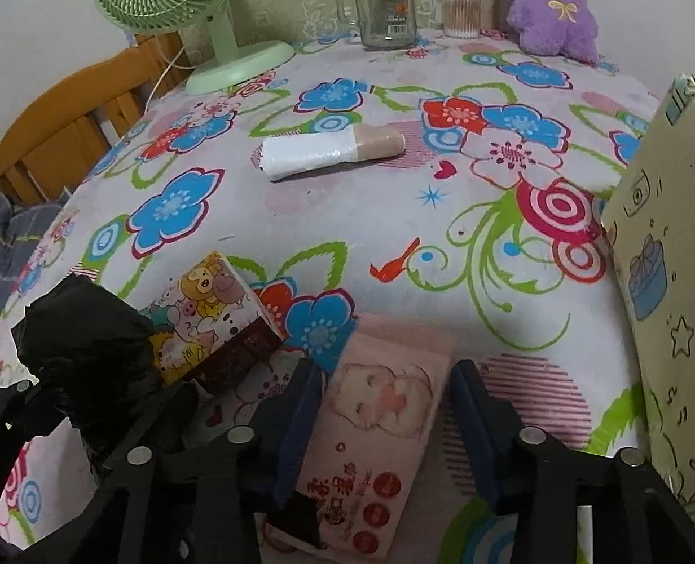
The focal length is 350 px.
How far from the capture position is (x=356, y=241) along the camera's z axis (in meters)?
0.17

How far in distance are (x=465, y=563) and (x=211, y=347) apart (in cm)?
12.0

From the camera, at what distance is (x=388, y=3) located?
0.32 meters

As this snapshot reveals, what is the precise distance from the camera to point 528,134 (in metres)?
0.21

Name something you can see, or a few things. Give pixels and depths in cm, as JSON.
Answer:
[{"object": "jar", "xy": [386, 12], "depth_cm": 33.2}, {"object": "roll", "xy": [326, 152], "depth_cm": 20.2}, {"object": "table", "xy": [332, 212], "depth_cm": 19.2}]

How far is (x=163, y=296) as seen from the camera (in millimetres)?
139

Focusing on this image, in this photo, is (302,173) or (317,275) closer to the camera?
(317,275)

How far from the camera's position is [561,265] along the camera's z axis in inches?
5.64

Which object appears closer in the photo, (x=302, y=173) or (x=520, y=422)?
(x=520, y=422)

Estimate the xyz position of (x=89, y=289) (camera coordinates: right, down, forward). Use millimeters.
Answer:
(-91, 3, 98)

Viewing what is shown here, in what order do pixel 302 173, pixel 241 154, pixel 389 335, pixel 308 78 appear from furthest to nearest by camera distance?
pixel 308 78, pixel 241 154, pixel 302 173, pixel 389 335

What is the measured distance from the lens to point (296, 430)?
88mm

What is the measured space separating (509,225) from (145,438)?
183 mm

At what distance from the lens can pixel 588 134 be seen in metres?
0.21

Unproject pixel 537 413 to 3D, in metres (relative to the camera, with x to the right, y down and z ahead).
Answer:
(0.069, 0.049, 0.108)

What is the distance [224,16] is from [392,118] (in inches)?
13.65

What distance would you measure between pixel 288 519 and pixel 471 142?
23.6cm

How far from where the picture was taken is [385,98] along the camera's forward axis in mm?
275
